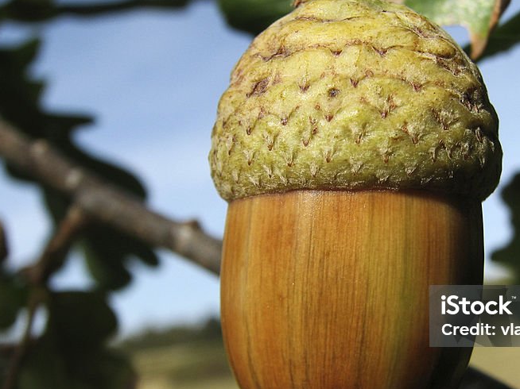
Depth to the spot at pixel (341, 248), please. Reply in plain English.
=> From the lens, the spot at pixel (341, 248) is about 7.7cm away.
Work out how far the brown acorn shell at (346, 312) is from the textured acorn cap at (355, 104). Reply in plain English.
=> The actual distance between the brown acorn shell at (346, 312) and the textured acorn cap at (355, 104) is close to 1.4cm.
Depth to the acorn nut at (347, 220), please. Reply in plain English.
=> The z-distance from the camera to the acorn nut at (347, 220) is 7.8cm.
Compute the depth of the brown acorn shell at (346, 312) in camera coordinates. Reply in plain English.
=> The brown acorn shell at (346, 312) has a depth from the camera of 7.6cm.
Estimate the real-world distance between the spot at pixel (263, 56) and the spot at pixel (310, 71). Reply in plain English.
=> A string stretched from the spot at pixel (263, 56) to the spot at pixel (310, 71) would measure 0.5cm.
What distance is there between the acorn nut at (347, 220) and the spot at pixel (341, 248)? Reply in plain English.
=> distance from the acorn nut at (347, 220) to the spot at pixel (341, 248) is roughly 0.2cm
Please tell me the depth of the textured acorn cap at (355, 104) as seen from the camera. Reply in plain English.
=> The textured acorn cap at (355, 104) appears at a camera distance of 7.8cm.
Is the spot at pixel (263, 56) more distant from the camera than 4.5cm? (Y/N)
=> Y.
